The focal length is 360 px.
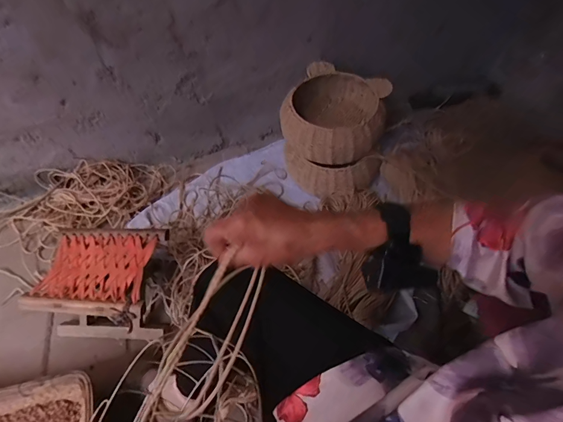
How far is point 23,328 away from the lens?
3.153 ft

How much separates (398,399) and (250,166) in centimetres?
104.1

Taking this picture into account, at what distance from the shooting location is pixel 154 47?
1003mm

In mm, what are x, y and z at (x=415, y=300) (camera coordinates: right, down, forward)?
(324, 217, 861)

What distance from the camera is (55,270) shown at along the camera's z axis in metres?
0.86

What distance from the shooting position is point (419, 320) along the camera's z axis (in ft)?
2.88

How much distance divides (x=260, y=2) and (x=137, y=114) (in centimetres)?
51.3

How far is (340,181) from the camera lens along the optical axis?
3.690ft

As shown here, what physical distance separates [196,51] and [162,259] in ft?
2.02

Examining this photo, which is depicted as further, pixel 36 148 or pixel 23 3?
pixel 36 148

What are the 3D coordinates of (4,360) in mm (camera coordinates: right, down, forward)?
(-712, 383, 914)

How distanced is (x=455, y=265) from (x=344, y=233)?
124 millimetres

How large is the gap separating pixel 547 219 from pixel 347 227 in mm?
176

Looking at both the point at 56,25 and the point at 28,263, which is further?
the point at 28,263

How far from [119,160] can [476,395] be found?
126.2 centimetres

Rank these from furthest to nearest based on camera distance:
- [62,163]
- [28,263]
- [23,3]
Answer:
[62,163]
[28,263]
[23,3]

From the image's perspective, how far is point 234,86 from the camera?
1155 mm

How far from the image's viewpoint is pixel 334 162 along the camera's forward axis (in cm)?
110.3

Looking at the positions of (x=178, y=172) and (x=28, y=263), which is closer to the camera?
(x=28, y=263)

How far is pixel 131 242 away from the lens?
892 mm

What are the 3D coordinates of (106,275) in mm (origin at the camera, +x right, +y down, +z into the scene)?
(-413, 152, 843)

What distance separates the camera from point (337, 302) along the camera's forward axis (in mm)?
889

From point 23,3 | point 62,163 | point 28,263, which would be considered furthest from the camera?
point 62,163
